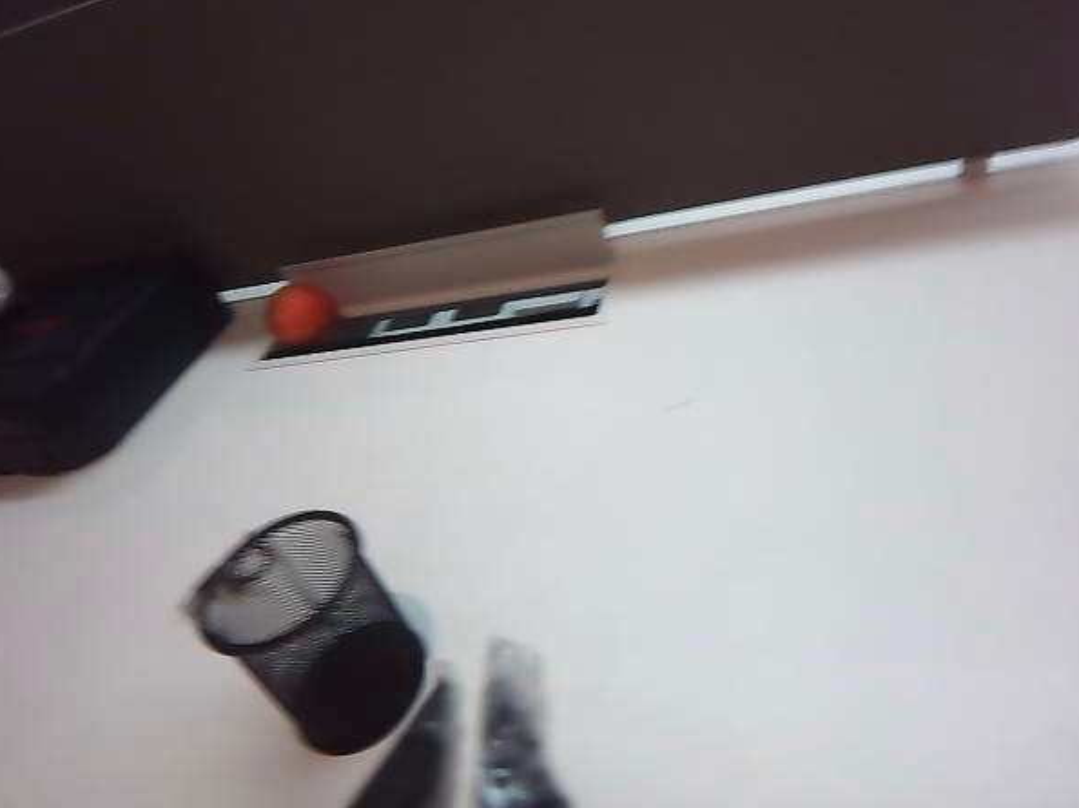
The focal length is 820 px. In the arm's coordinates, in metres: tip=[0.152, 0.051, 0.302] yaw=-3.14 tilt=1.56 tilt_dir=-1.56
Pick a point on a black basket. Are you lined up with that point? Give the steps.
Black basket: pixel (307, 631)
Spot straight below the gripper: below the picture
Offset right in the picture ≈ -0.183 m
Offset up in the picture ≈ 0.205 m
Picture right, in the arm's axes = (cos(yaw), sin(yaw)) = (cos(-3.14), sin(-3.14)) = (-1.000, -0.002)
Picture up, in the arm's axes = (-sin(yaw), cos(yaw)) = (0.002, -1.000)
Move = offset right * picture right + offset up * picture up = -0.183 * (-1.000, -0.002) + 0.205 * (0.002, -1.000) = (0.183, -0.205) m
New position = tip + move = (0.152, 0.051) + (0.183, -0.205) = (0.335, -0.154) m
Length of the move = sqrt(0.183^2 + (-0.205)^2) = 0.275 m
Lined up (within 0.02 m)? 0.275 >= 0.02, so no
